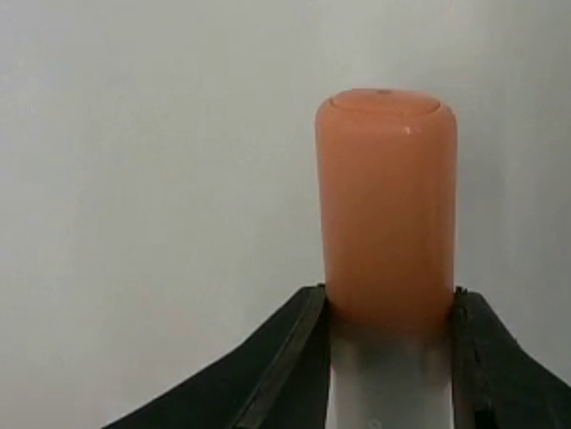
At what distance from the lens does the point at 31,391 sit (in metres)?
0.287

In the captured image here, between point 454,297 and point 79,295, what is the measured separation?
0.158 metres

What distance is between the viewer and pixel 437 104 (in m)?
0.121

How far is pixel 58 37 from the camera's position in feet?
0.712

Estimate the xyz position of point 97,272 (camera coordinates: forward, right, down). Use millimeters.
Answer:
(252, -58, 18)

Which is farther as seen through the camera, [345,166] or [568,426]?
[345,166]

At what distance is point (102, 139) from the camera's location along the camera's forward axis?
0.228 m

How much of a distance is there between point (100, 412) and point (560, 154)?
0.612 ft

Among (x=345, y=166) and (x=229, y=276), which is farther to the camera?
(x=229, y=276)

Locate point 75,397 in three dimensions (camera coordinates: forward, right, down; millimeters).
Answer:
(282, -73, 65)

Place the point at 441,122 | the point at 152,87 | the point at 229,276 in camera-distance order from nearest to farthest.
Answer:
1. the point at 441,122
2. the point at 152,87
3. the point at 229,276

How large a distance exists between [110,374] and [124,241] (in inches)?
2.18

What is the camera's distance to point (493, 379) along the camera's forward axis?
0.093m

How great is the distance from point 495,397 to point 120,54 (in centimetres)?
15.8

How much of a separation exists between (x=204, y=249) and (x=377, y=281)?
0.115 metres

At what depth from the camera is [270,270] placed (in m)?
0.231

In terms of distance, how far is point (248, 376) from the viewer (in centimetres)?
10.0

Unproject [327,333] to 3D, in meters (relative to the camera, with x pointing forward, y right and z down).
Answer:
(0.136, 0.008, 0.021)

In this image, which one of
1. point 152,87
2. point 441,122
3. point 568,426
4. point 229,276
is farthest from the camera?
point 229,276

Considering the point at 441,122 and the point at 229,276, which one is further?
the point at 229,276

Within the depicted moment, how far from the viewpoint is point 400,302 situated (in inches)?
5.06

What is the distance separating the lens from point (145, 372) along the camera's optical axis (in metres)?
0.267

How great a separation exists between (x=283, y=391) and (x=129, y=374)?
18.4cm
